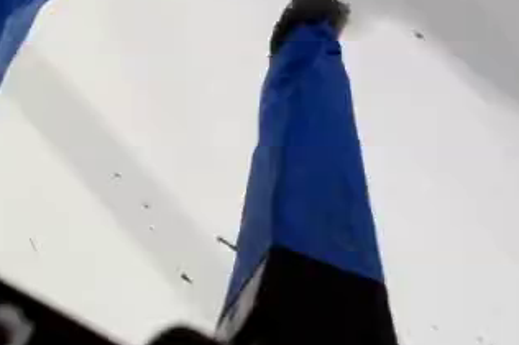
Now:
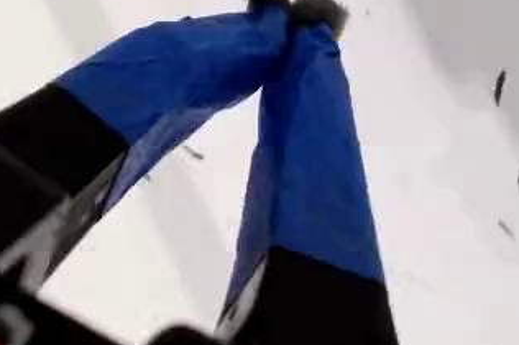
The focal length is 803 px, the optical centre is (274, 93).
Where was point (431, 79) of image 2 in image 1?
[502, 149]
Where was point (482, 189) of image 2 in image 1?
out of view
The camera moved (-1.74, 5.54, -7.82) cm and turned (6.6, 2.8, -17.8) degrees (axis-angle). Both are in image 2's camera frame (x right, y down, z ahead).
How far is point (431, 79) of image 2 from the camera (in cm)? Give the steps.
Same point in image 1: (502, 149)
Lens distortion: small
With the camera's turn undone = (502, 149) rotated by (-6.6, -2.8, 17.8) degrees = (422, 302)
Disparity in y = 302 - 79 = 223 px
Pixels from centre = 302 - 93 = 209 px
Depth = (focal length * move down - pixels from centre * move ahead) / disparity = (803 * 5.54 - 209 * (-7.82)) / 223 = (4448.62 - (-1634.38)) / 223 = 6083 / 223 = 27.3 cm
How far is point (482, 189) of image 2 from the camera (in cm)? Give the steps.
Same point in image 1: out of view, so can't triangulate
Depth by eye ≈ 26.6 cm
